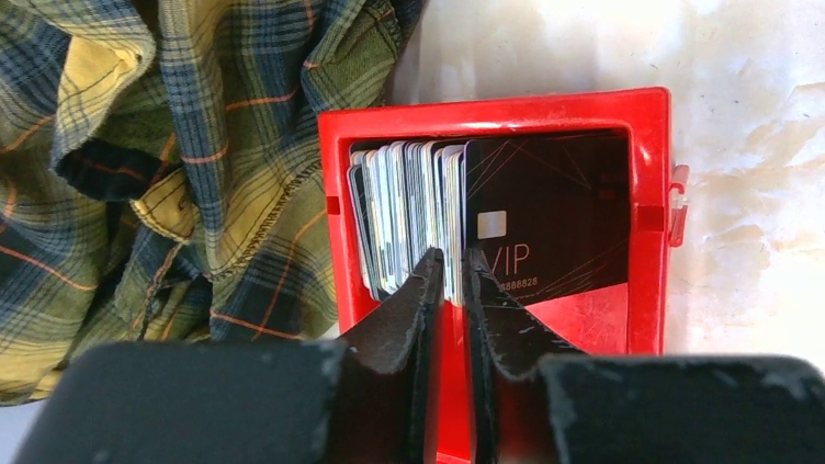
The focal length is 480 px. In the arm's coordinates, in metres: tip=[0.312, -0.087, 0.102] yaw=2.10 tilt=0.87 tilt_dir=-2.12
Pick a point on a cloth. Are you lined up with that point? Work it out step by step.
Cloth: at (174, 47)
Where the gripper would land if it went straight down: (452, 262)
Error right in the image ~ -0.076 m
Error up in the image ~ 0.066 m
Image right, in the arm's axes = (cos(yaw), sin(yaw)) = (cos(2.10), sin(2.10)) = (-0.505, 0.863)
Image up, in the arm's axes = (-sin(yaw), cos(yaw)) = (-0.863, -0.505)
Move = error right * image right + error up * image up = -0.076 * (-0.505, 0.863) + 0.066 * (-0.863, -0.505) = (-0.019, -0.099) m
Target = tip + move = (0.312, -0.087) + (-0.019, -0.099) = (0.293, -0.186) m
Distance to move = sqrt((-0.019)**2 + (-0.099)**2) = 0.101 m
Lined up (within 0.02 m)? 0.101 >= 0.02, so no
